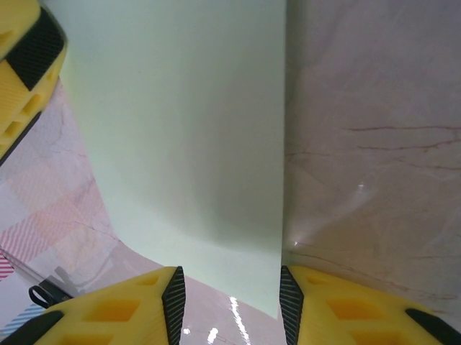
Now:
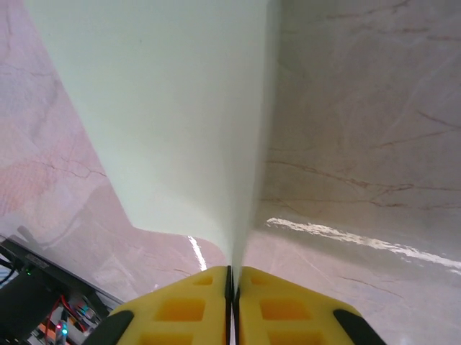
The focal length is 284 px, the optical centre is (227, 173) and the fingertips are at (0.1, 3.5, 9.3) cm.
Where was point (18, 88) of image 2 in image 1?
[66, 163]
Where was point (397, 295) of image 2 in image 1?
out of view
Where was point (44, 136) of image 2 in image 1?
[86, 203]
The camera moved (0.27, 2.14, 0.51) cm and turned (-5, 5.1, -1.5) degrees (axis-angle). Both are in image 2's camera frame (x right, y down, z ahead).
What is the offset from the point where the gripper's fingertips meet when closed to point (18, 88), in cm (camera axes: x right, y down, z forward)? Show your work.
Same point in image 1: (66, 163)
Lens distortion: small
With the camera's turn undone = (66, 163) rotated by (5, -5.1, 1.5) degrees = (30, 132)
Disparity in y = 132 − 88 = 44 px
Pixels from centre = 132 − 173 = -41 px
Depth = (focal length × move down − pixels from centre × move ahead) ÷ disparity = (284 × 2.14 − (-41) × 0.51) ÷ 44 = (607.76 − (-20.91)) ÷ 44 = 628.67 ÷ 44 = 14.3 cm
Right of the camera ≈ -10.7 cm
Down from the camera ≈ -4.4 cm
Offset = (right, down, depth) − fingertips = (-10.7, -4.4, 14.3) − (0.1, 3.5, 9.3) = (-10.8, -7.9, 5.0) cm
Between the fingers? no
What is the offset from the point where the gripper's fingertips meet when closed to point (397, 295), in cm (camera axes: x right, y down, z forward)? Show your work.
Same point in image 1: out of view, so can't triangulate
Estimated depth ≈ 8.9 cm
Right of the camera = (x − centre x) × depth ÷ focal length = (397 − 227) × 8.9 ÷ 284 = 5.3 cm
Down from the camera = (y − centre y) × depth ÷ focal length = (295 − 173) × 8.9 ÷ 284 = 3.8 cm
Offset = (right, down, depth) − fingertips = (5.3, 3.8, 8.9) − (0.1, 3.5, 9.3) = (5.2, 0.3, -0.4) cm
Between the fingers? no
